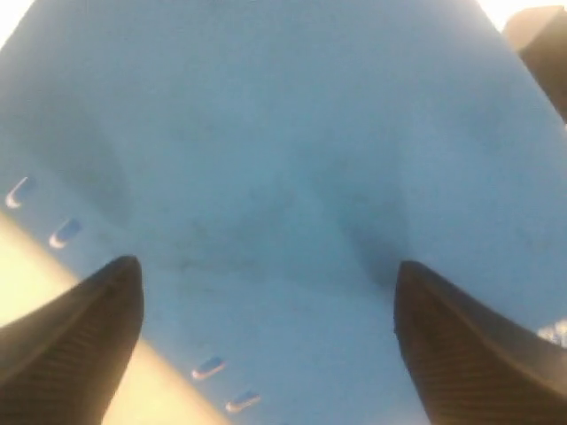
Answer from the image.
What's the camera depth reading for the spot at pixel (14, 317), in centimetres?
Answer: 15.8 centimeters
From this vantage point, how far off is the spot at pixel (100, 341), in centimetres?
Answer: 9.2 centimeters
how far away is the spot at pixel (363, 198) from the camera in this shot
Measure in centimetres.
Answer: 12.9 centimeters
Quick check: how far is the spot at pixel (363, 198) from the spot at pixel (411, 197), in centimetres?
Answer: 1.4 centimeters
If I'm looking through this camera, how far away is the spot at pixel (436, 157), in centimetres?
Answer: 12.3 centimeters
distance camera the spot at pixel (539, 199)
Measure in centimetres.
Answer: 12.1 centimeters
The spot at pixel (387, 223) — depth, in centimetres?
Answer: 13.1 centimeters
